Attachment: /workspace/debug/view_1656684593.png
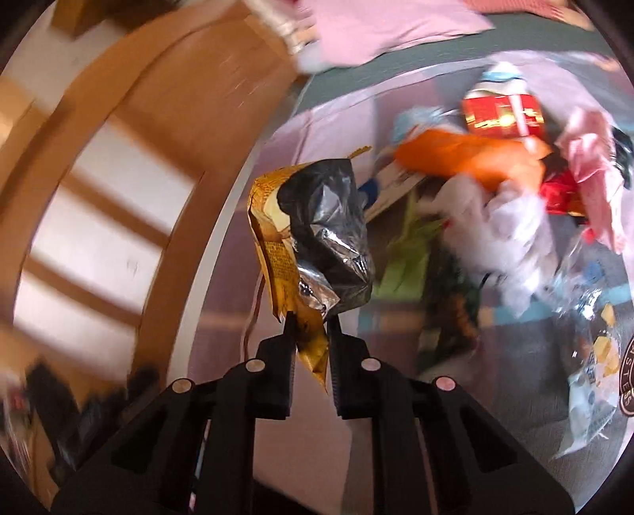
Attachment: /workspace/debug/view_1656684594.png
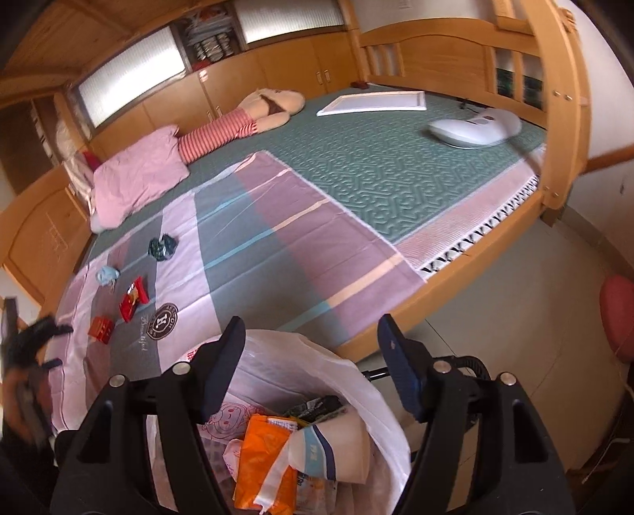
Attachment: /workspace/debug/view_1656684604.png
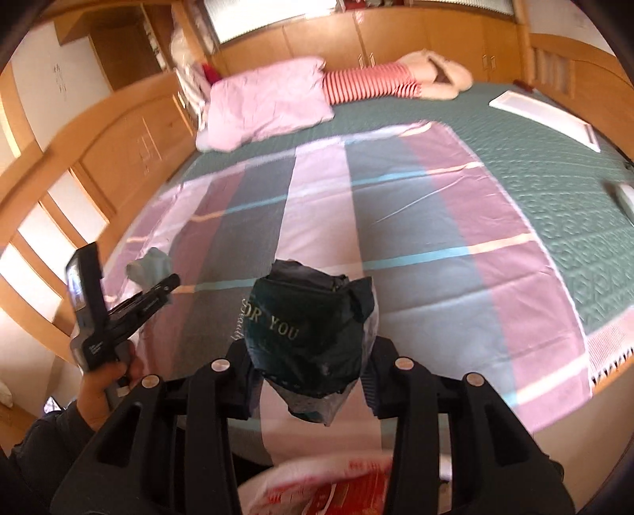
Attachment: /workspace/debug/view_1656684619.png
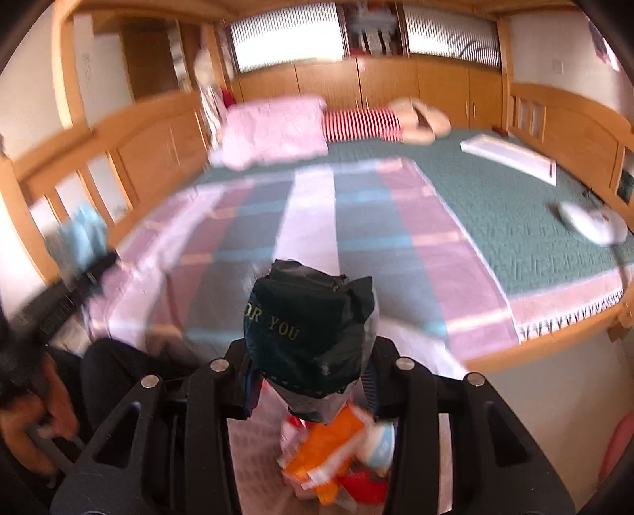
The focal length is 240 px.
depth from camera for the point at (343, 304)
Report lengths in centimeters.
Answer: 7.2 cm.
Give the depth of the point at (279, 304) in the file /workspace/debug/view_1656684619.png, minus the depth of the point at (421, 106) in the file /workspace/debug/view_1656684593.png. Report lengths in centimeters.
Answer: -20.3 cm.
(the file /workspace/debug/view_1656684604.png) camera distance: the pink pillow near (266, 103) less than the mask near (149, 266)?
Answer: No.
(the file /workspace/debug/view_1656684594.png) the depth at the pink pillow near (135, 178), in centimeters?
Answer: 82.0 cm.
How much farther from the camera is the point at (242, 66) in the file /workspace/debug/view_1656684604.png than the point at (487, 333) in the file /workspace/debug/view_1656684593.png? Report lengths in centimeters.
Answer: 88.1 cm.
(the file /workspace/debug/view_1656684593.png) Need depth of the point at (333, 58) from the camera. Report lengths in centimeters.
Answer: 50.3 cm.
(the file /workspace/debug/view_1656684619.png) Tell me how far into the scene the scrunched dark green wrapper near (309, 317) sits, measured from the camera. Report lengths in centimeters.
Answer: 7.2 cm.
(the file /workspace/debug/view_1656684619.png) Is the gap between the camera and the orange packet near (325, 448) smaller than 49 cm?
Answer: Yes.
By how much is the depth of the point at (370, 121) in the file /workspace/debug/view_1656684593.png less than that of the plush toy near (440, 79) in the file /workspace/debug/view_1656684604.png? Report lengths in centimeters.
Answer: 37.5 cm.
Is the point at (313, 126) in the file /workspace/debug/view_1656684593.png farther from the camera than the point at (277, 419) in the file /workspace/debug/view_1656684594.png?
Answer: Yes.
